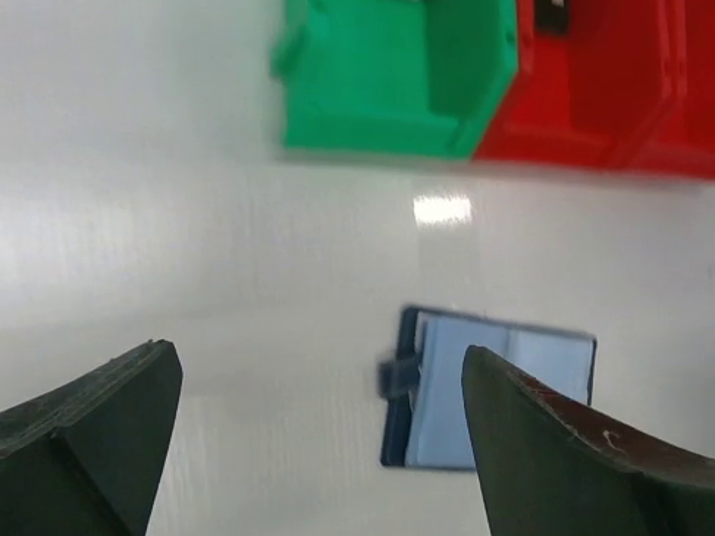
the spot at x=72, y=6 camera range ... 302 millimetres
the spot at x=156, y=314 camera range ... 308 millimetres
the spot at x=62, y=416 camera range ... 90 millimetres
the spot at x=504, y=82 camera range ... 316 millimetres
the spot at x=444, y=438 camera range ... 360 millimetres
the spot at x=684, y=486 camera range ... 59 millimetres
